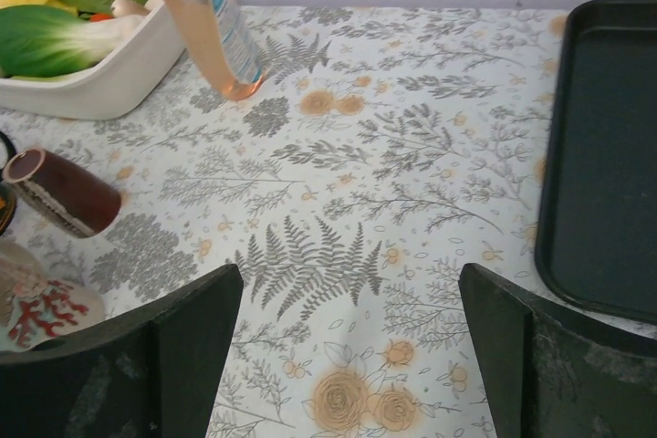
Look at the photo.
The left/right gap between the gripper fingers and the black tray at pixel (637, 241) measures 22.0 centimetres right.
The fingertips would draw level with the black tray after a forward move of 10.1 centimetres.
To be level with the brown mug at pixel (73, 198), the gripper must still advance 18.4 centimetres.
The side offset from the fingertips to the brown mug at pixel (73, 198) works out to 27.5 centimetres left.
